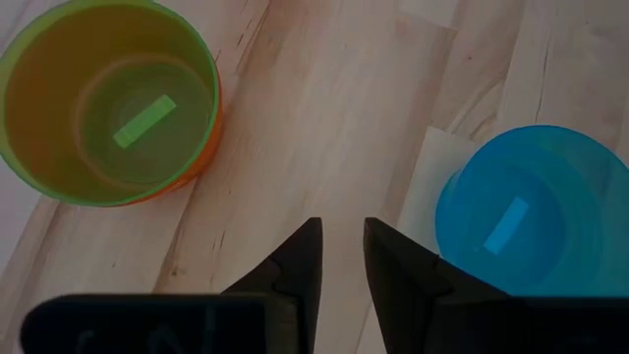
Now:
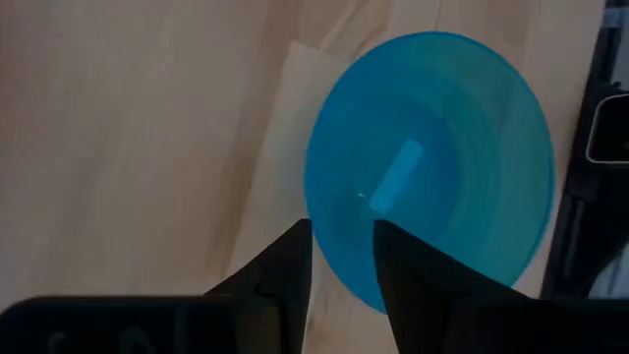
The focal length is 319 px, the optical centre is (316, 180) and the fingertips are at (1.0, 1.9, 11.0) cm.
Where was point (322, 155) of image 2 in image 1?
[449, 210]
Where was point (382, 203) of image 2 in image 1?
[495, 246]
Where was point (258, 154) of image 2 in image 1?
[401, 208]
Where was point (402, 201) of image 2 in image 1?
[511, 245]
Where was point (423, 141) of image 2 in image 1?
[529, 199]
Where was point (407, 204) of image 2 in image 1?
[515, 247]
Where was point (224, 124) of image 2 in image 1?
[379, 183]
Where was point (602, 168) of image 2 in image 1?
out of view
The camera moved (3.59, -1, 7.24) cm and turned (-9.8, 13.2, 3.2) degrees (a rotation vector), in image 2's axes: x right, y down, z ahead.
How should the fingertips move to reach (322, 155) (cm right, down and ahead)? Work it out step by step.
Match in image 1: (449, 210)
Lens distortion: small
With the camera's turn undone = (449, 210) rotated by (9.8, -13.2, -3.2) degrees = (369, 150)
Disparity in x = 369 - 322 = 47 px
Pixels from centre = 369 - 316 = 53 px
Depth = (focal length * move right - pixels from centre * move ahead) / disparity = (319 * 3.59 - 53 * 7.24) / 47 = (1145.21 - 383.72) / 47 = 761.49 / 47 = 16.2 cm
Right of the camera = (x - centre x) * depth / focal length = (322 - 316) * 16.2 / 319 = 0.3 cm
Down from the camera = (y - centre y) * depth / focal length = (155 - 180) * 16.2 / 319 = -1.3 cm
From the fingertips = (right, down, depth) - fingertips = (0.3, -1.3, 16.2) - (1.0, 1.9, 11.0) = (-0.7, -3.2, 5.2) cm
Between the fingers? no
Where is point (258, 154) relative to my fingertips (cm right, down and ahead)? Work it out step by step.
Match in image 1: (401, 208)
Lens distortion: small
With the camera's turn undone = (401, 208) rotated by (9.8, -13.2, -3.2) degrees = (325, 150)
Disparity in x = 325 - 258 = 67 px
Pixels from centre = 325 - 316 = 9 px
Depth = (focal length * move right - pixels from centre * move ahead) / disparity = (319 * 3.59 - 9 * 7.24) / 67 = (1145.21 - 65.16) / 67 = 1080.05 / 67 = 16.1 cm
Right of the camera = (x - centre x) * depth / focal length = (258 - 316) * 16.1 / 319 = -2.9 cm
Down from the camera = (y - centre y) * depth / focal length = (154 - 180) * 16.1 / 319 = -1.3 cm
From the fingertips = (right, down, depth) - fingertips = (-2.9, -1.3, 16.1) - (1.0, 1.9, 11.0) = (-3.9, -3.2, 5.1) cm
Between the fingers? no
